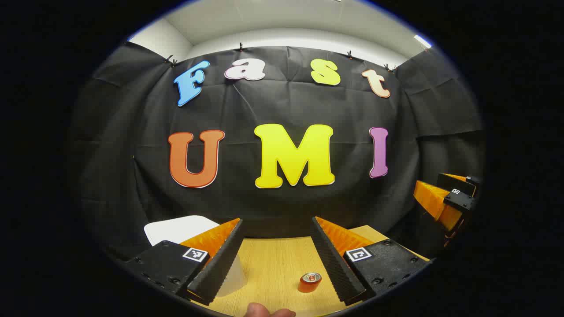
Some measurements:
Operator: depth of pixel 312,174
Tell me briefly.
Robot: The camera is separated from pixel 312,174 by 0.589m.
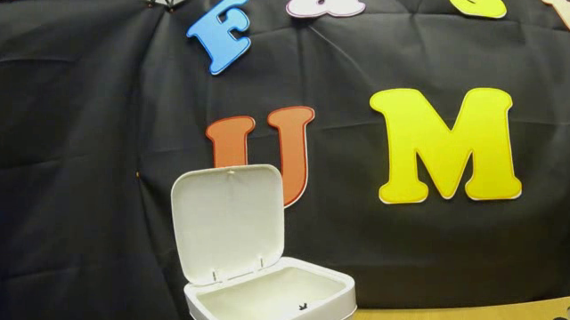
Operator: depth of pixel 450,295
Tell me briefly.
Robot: The camera is separated from pixel 450,295 by 0.548m.
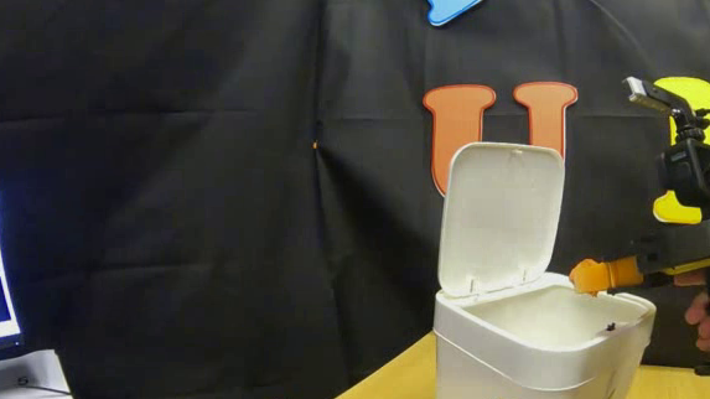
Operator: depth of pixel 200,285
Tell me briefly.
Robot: The camera is separated from pixel 200,285 by 0.767m.
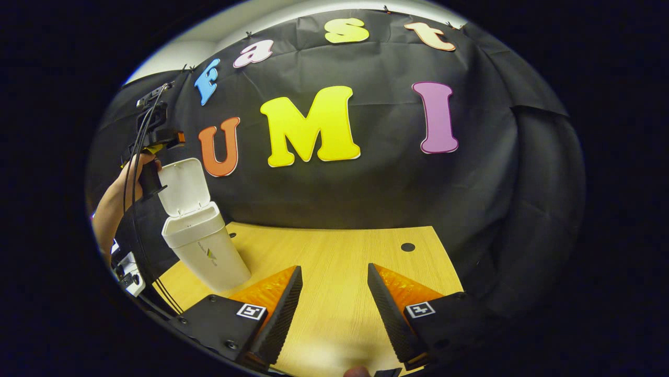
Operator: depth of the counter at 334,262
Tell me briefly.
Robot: The camera is separated from the counter at 334,262 by 0.532m.
